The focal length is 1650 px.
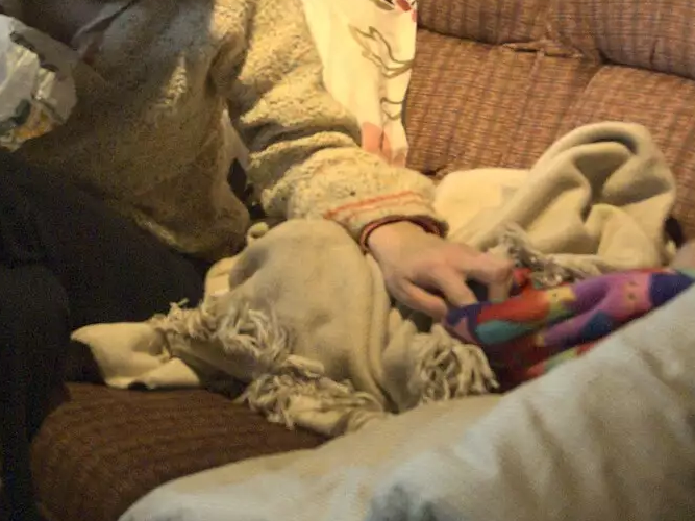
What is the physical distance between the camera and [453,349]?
162cm

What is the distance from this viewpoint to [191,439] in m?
1.63

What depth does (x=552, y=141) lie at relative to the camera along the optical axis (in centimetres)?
218

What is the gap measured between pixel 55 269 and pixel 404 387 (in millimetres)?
429

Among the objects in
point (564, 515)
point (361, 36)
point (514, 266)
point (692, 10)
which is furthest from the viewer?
point (361, 36)

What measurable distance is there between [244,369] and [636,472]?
72 cm

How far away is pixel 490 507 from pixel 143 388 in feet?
2.56

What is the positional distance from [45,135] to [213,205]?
235 millimetres

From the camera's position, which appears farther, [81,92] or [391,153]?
[391,153]

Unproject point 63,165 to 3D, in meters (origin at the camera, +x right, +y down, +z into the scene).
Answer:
(-0.34, -0.11, 1.95)

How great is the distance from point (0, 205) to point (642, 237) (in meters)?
0.69

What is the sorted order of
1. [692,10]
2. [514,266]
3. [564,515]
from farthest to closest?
[692,10] → [514,266] → [564,515]

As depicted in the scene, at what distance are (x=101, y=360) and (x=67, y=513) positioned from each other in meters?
0.23

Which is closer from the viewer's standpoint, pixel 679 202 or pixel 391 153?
pixel 679 202

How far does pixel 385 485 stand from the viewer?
1149 millimetres

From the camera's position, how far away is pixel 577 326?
1.59m

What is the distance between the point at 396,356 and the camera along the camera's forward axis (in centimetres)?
167

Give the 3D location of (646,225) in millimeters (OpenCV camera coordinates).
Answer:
(328, -39, 1822)

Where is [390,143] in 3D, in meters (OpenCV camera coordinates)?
(0.06, -0.17, 2.34)

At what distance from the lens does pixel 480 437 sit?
1.16 m

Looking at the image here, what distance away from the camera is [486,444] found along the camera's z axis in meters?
1.14

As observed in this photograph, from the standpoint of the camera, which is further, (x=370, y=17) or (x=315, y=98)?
(x=370, y=17)

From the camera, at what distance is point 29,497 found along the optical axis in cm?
168
